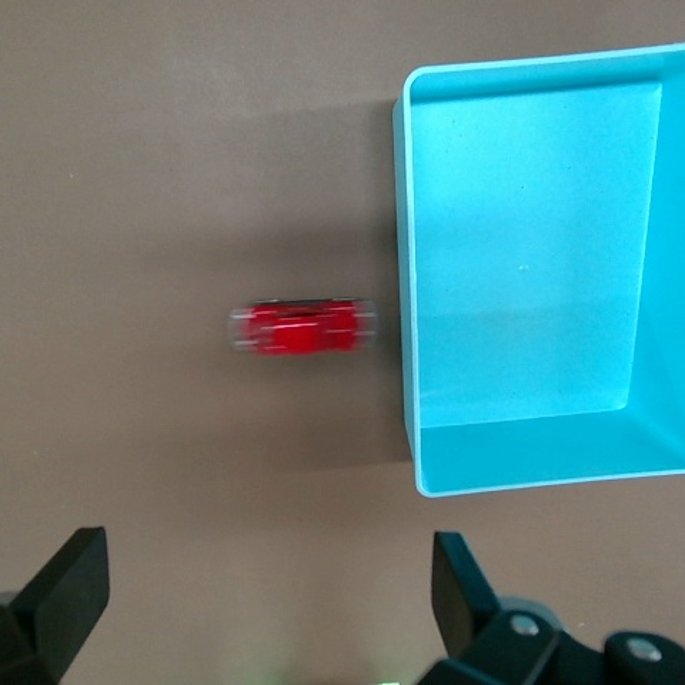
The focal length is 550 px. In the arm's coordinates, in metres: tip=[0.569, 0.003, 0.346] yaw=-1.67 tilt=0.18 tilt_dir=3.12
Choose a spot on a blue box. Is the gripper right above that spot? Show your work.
Blue box: pixel (406, 286)
Going straight down, the gripper lands at: (289, 298)
Gap right in the image ≈ 0.093 m
Gap up in the image ≈ 0.021 m
Image right, in the arm's axes = (cos(yaw), sin(yaw)) = (cos(-1.67), sin(-1.67)) = (-0.099, -0.995)
Image up, in the arm's axes = (-sin(yaw), cos(yaw)) = (0.995, -0.099)
Move = gap right × image right + gap up × image up = 0.093 × (-0.099, -0.995) + 0.021 × (0.995, -0.099) = (0.012, -0.095) m
Goal = tip + move = (0.569, 0.003) + (0.012, -0.095) = (0.581, -0.092) m
Distance to move = √(0.012² + (-0.095)²) = 0.096 m
Lined up (within 0.02 m)? 0.096 ≥ 0.02, so no
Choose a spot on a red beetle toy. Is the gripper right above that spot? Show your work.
Red beetle toy: pixel (301, 327)
Going straight down, the gripper lands at: (289, 298)
Gap right in the image ≈ 0.010 m
Gap up in the image ≈ -0.017 m
Image right, in the arm's axes = (cos(yaw), sin(yaw)) = (cos(-1.67), sin(-1.67)) = (-0.099, -0.995)
Image up, in the arm's axes = (-sin(yaw), cos(yaw)) = (0.995, -0.099)
Move = gap right × image right + gap up × image up = 0.010 × (-0.099, -0.995) + (-0.017) × (0.995, -0.099) = (-0.018, -0.008) m
Goal = tip + move = (0.569, 0.003) + (-0.018, -0.008) = (0.551, -0.005) m
Distance to move = √((-0.018)² + (-0.008)²) = 0.01970 m
Lined up (within 0.02 m)? 0.01970 < 0.02, so yes
